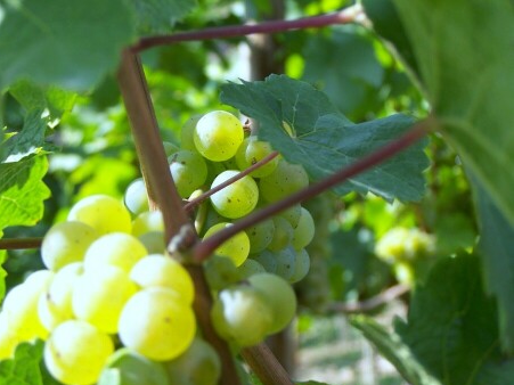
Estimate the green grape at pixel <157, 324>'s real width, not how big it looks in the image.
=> 14 millimetres
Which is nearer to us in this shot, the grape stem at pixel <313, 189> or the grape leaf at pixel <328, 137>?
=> the grape stem
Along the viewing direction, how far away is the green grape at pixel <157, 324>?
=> 242 millimetres
